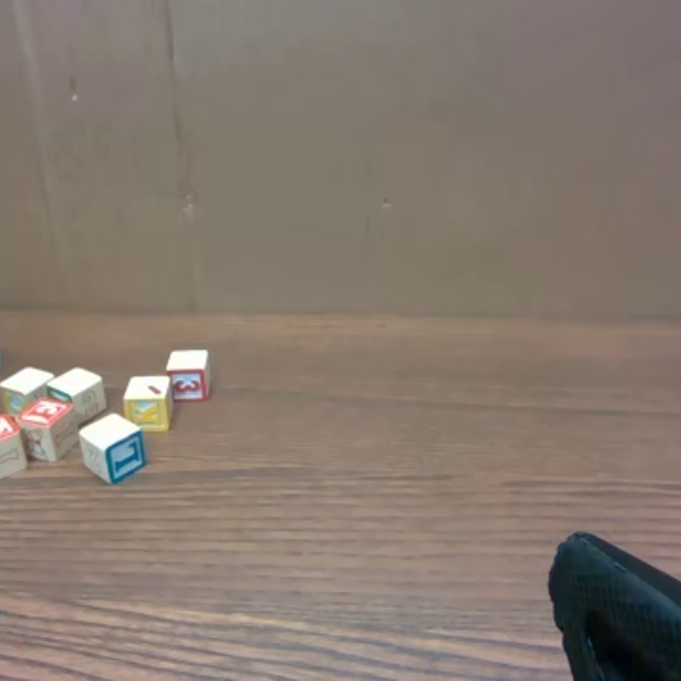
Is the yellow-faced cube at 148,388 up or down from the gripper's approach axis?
down
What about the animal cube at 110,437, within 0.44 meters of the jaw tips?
yes
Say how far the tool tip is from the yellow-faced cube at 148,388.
0.364 meters
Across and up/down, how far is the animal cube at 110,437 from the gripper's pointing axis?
left: 0.098 meters, down: 0.152 meters
